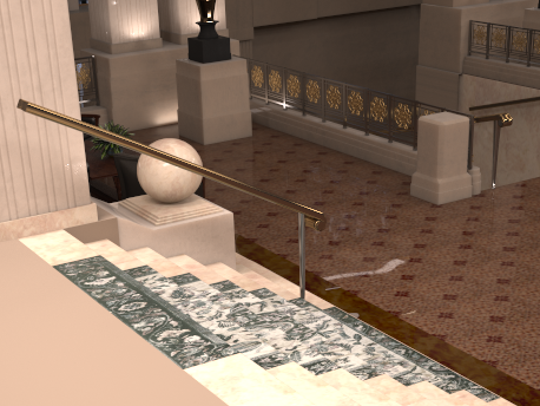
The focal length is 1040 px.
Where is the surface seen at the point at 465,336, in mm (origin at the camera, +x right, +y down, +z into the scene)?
(1431, 976, 7590)

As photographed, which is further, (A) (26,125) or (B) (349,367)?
(A) (26,125)

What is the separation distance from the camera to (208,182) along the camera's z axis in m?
11.7

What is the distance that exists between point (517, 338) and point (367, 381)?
2222 millimetres

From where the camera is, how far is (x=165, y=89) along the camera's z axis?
47.1ft

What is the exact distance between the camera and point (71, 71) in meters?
7.06

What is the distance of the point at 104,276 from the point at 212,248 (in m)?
1.71

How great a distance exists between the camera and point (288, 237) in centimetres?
984

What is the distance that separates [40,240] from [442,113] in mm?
5114

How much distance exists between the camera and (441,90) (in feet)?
56.9

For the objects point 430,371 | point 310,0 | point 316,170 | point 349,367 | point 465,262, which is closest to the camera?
point 349,367

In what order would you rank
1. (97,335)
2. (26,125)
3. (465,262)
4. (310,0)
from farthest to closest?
(310,0) → (465,262) → (26,125) → (97,335)

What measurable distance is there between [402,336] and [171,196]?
202cm

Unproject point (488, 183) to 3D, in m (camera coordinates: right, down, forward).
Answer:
(3.47, -0.28, 16.85)

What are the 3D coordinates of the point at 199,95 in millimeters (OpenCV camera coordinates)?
(-869, -1303, 13188)

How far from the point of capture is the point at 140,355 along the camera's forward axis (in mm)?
5235

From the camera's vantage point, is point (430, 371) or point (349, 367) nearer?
point (349, 367)

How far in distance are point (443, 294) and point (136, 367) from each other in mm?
3869

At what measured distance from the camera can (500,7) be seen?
56.2 feet

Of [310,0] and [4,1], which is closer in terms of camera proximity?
[4,1]

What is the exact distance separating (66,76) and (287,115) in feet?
22.3

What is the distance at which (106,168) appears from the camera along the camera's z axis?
1076 centimetres

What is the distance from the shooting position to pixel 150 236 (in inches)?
300
